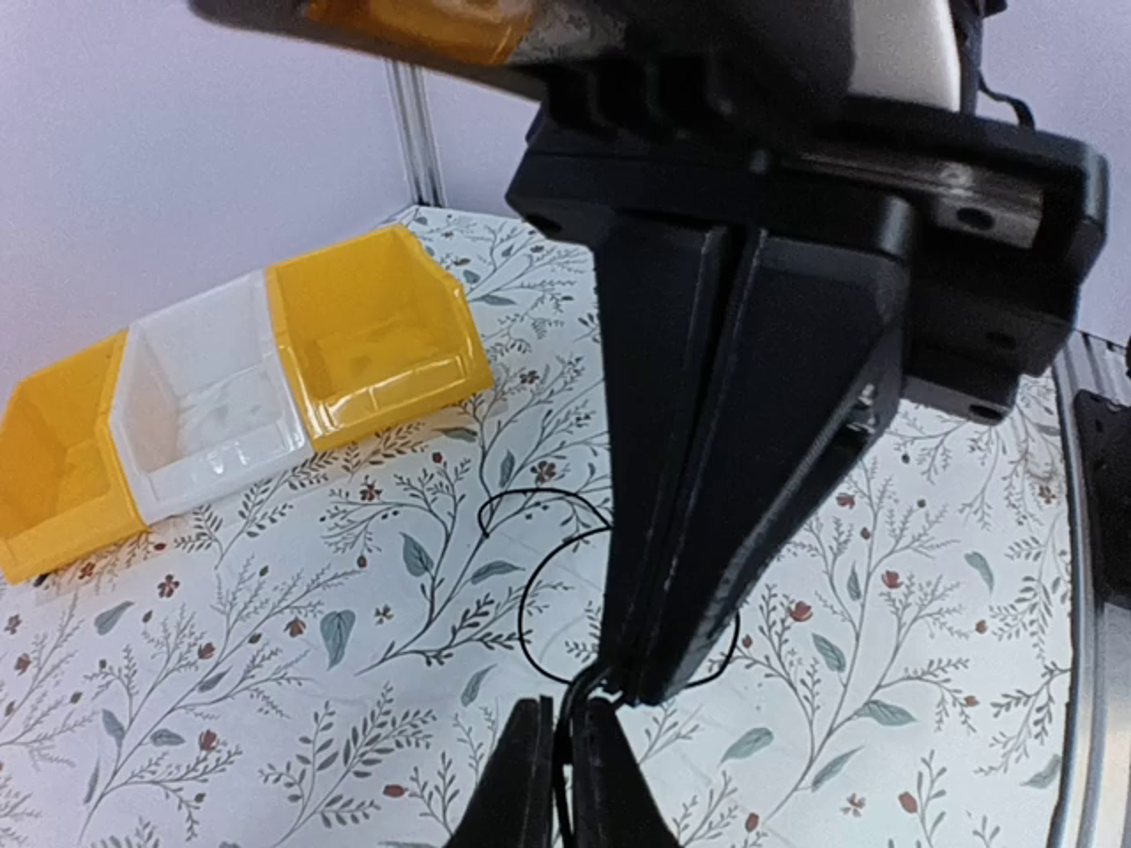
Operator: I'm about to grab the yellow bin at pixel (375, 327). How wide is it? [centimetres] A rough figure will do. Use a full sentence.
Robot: In reality, the yellow bin at pixel (375, 327) is 12 centimetres wide.
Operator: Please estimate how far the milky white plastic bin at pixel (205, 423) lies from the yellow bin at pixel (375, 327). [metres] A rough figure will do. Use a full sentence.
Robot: In the real scene, the milky white plastic bin at pixel (205, 423) and the yellow bin at pixel (375, 327) are separated by 0.16 metres, point to point.
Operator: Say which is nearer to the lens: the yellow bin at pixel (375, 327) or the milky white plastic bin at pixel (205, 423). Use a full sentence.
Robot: Of the yellow bin at pixel (375, 327) and the milky white plastic bin at pixel (205, 423), nearest the camera position is the milky white plastic bin.
